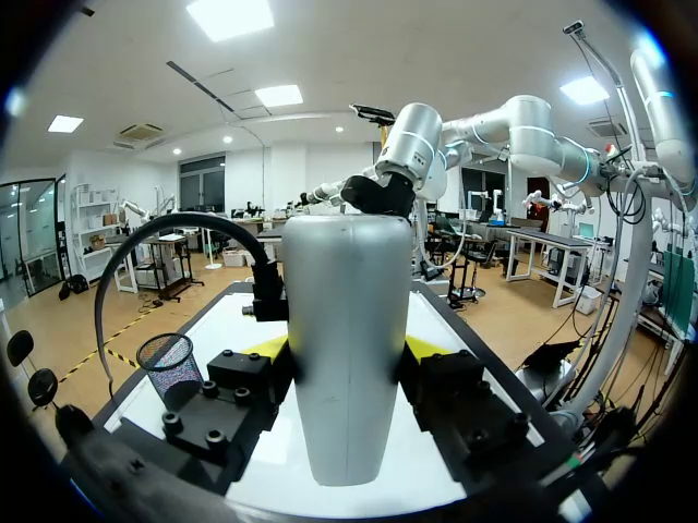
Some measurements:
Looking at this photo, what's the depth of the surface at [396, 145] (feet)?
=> 1.2
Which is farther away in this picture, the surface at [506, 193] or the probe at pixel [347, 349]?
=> surface at [506, 193]
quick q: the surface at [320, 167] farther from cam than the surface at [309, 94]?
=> Yes.
